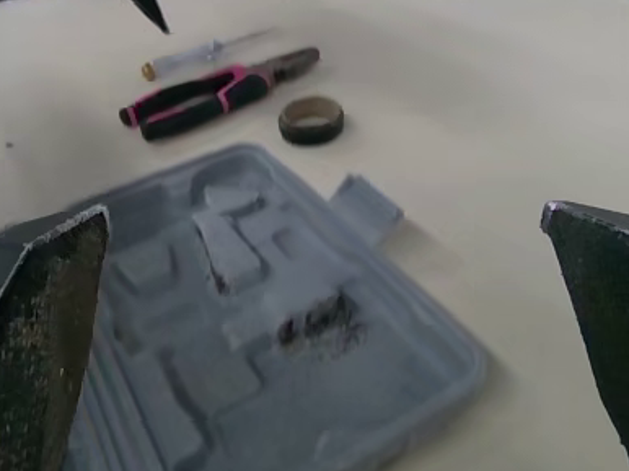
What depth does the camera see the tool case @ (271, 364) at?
about 238 millimetres
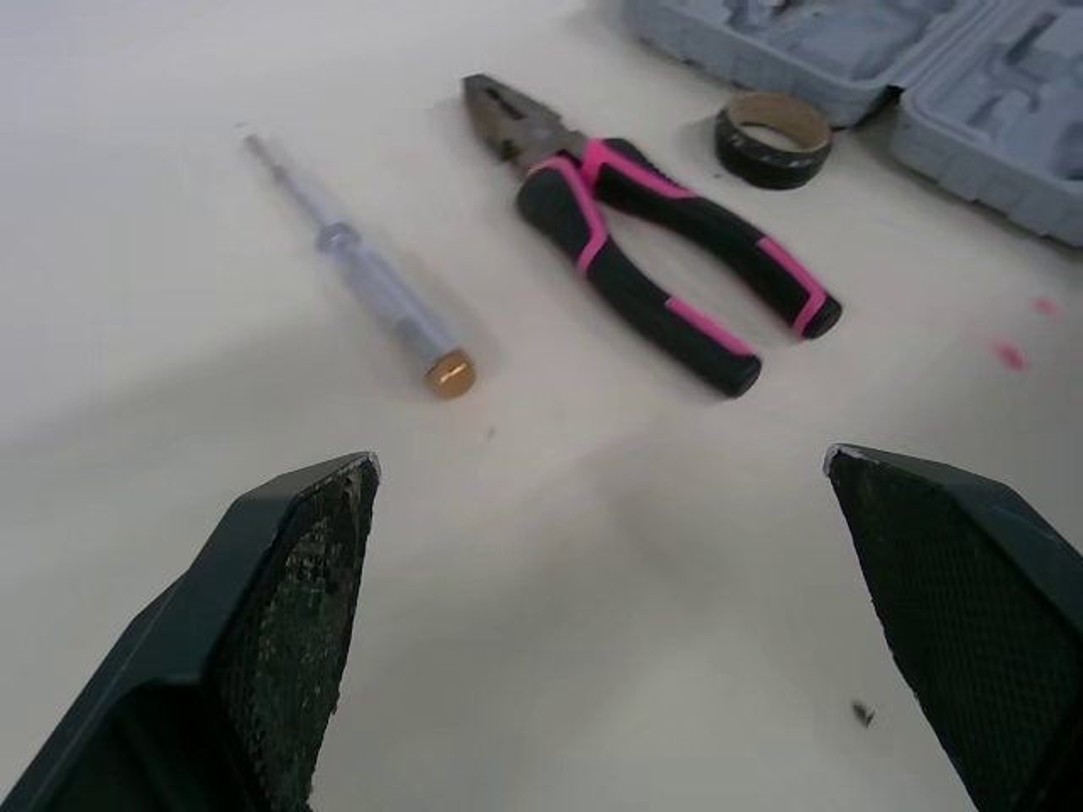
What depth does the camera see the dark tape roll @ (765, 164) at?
about 227 millimetres
